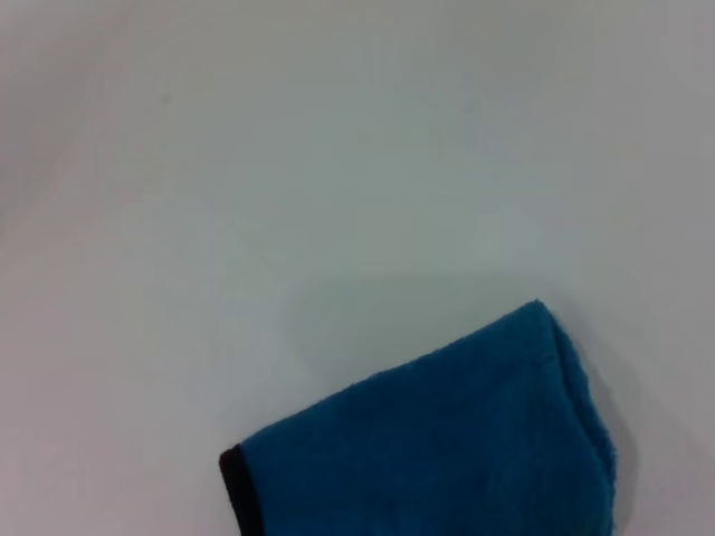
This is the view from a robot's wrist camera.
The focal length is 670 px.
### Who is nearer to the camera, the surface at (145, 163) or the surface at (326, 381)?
The surface at (326, 381).

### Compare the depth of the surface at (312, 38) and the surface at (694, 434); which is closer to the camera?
The surface at (694, 434).

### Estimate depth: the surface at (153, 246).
Roughly 11.1 inches.

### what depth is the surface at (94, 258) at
Roughly 11.2 inches.

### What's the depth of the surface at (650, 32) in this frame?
Roughly 10.5 inches.

